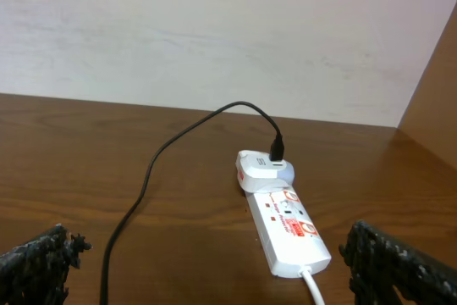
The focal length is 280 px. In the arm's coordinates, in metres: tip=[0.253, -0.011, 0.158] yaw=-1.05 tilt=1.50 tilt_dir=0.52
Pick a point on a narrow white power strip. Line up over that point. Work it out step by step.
Narrow white power strip: pixel (298, 255)
Going straight down, the gripper lands: below the picture
Gap right in the picture ≈ 0.110 m
Gap up in the picture ≈ 0.126 m
Picture right, in the arm's axes = (cos(yaw), sin(yaw)) = (cos(-1.05), sin(-1.05)) = (0.498, -0.867)
Picture up, in the arm's axes = (-sin(yaw), cos(yaw)) = (0.867, 0.498)
Move = gap right * picture right + gap up * picture up = 0.110 * (0.498, -0.867) + 0.126 * (0.867, 0.498) = (0.164, -0.033) m
Goal = tip + move = (0.253, -0.011) + (0.164, -0.033) = (0.417, -0.044) m
Distance to move = sqrt(0.164^2 + (-0.033)^2) = 0.167 m
Lined up already (within 0.02 m)? 0.167 >= 0.02, so no
